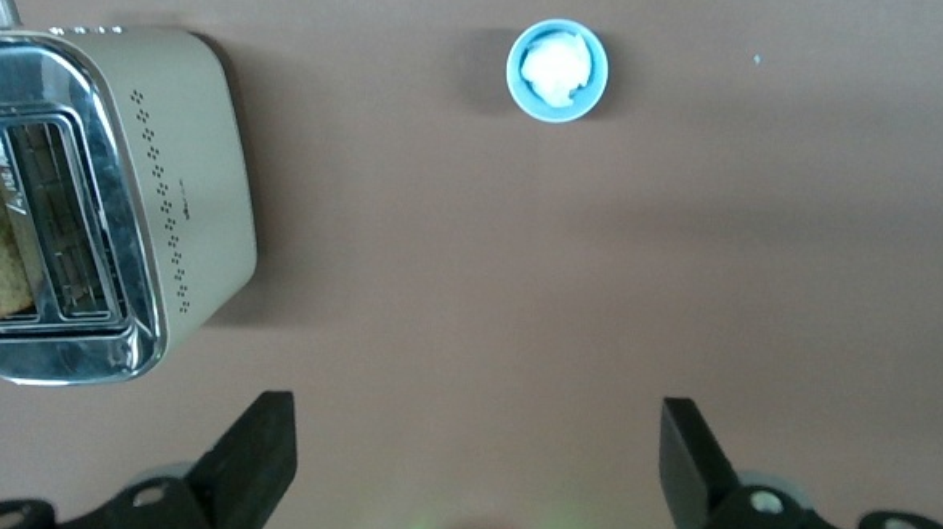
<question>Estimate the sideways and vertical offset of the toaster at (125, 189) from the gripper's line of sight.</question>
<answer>left: 10.0 inches, up: 1.7 inches</answer>
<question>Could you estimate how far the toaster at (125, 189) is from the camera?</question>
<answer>roughly 16.3 inches</answer>
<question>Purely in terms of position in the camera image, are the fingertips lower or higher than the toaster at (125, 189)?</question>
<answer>lower</answer>
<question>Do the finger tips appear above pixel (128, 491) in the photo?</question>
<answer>yes</answer>
